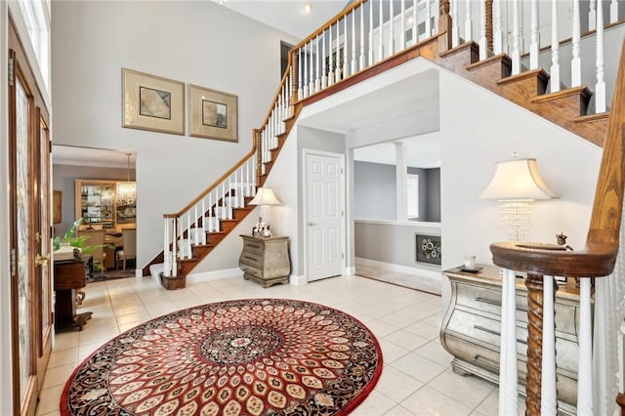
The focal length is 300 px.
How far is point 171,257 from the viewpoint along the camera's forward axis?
4.39 meters

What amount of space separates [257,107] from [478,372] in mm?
6300

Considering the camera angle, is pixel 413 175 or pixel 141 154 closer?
pixel 141 154

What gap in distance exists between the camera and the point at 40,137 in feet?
7.40

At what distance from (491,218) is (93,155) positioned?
728cm

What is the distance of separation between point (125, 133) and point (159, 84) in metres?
1.11

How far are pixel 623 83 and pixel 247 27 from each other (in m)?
7.05

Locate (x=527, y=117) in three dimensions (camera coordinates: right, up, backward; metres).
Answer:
(1.58, 0.66, -2.22)

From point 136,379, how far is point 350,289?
112 inches

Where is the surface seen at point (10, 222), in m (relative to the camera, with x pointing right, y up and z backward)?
(-1.34, -0.06, -1.34)

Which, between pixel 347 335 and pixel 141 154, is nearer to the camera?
pixel 347 335

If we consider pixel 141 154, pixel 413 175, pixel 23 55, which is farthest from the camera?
pixel 413 175

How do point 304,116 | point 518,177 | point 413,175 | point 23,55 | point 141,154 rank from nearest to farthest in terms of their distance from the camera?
point 23,55, point 518,177, point 304,116, point 141,154, point 413,175

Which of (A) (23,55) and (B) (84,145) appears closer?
(A) (23,55)

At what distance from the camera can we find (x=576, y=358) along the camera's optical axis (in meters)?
1.61

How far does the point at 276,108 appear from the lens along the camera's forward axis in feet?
16.9

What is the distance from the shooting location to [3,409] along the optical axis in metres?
1.21

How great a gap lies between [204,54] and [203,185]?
262 centimetres

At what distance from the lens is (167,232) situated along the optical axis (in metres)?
4.55

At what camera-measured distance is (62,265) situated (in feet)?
9.44

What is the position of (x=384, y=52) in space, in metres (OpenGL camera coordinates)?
(0.81, 1.75, -3.38)

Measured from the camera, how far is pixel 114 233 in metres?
7.11

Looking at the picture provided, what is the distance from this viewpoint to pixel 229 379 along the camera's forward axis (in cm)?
209
